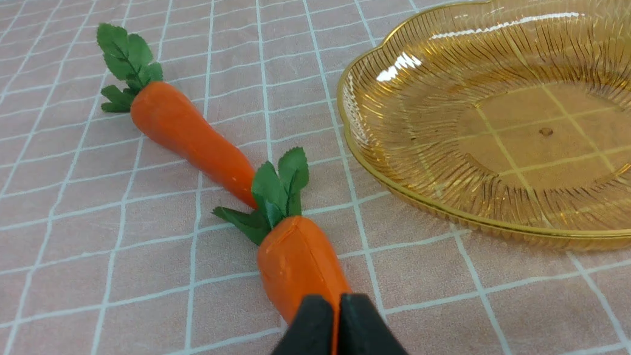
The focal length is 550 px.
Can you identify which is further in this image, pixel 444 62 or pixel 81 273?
pixel 444 62

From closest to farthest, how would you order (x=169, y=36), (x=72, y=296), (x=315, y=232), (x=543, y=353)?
(x=543, y=353)
(x=315, y=232)
(x=72, y=296)
(x=169, y=36)

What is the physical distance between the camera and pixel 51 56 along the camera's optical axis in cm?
55.8

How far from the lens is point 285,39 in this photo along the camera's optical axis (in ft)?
1.638

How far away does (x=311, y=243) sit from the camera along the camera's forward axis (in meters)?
0.253

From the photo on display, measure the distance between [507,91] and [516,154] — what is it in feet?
0.218

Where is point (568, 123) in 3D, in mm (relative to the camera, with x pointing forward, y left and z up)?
(339, -155, 33)

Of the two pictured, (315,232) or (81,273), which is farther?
(81,273)

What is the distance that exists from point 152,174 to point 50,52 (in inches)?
10.93

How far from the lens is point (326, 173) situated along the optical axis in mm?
344

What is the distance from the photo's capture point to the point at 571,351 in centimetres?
22.6

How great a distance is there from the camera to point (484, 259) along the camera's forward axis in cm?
27.1

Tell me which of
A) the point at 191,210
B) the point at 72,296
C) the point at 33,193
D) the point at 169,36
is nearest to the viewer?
the point at 72,296

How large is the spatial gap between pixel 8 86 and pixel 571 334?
513mm

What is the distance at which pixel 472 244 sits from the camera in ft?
0.917

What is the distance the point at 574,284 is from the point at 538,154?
0.095m

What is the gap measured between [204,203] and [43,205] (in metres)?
0.116

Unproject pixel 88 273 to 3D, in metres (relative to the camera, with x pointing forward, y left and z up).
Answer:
(0.312, 0.129, -0.055)

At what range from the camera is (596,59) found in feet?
1.232

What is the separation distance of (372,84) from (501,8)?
11.5 cm

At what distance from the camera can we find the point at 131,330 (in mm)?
276

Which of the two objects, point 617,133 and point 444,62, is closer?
point 617,133

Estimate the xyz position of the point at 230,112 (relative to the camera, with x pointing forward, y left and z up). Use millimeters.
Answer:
(420, 64, 50)
